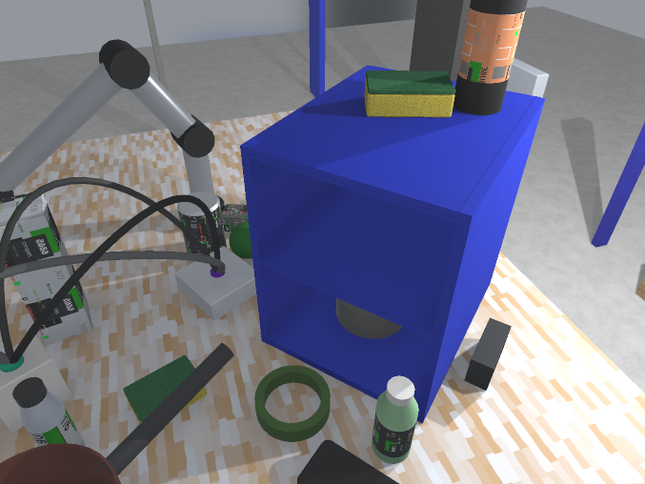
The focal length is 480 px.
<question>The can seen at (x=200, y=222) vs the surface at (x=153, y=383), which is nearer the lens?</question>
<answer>the surface at (x=153, y=383)</answer>
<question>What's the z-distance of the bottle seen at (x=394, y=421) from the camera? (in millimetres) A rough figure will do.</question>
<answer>~535 mm</answer>
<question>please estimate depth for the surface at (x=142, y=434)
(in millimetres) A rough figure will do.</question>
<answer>~505 mm</answer>
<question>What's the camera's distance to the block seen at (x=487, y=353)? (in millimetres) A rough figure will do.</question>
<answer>~659 mm</answer>
